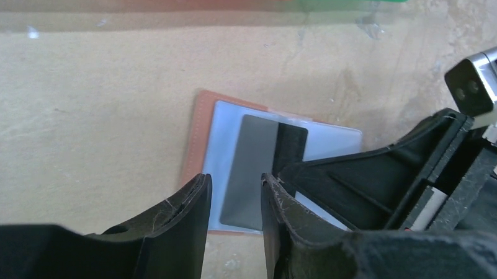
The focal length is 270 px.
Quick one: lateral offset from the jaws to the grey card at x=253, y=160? right by 1.1 centimetres
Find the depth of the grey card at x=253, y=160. about 21.5 centimetres
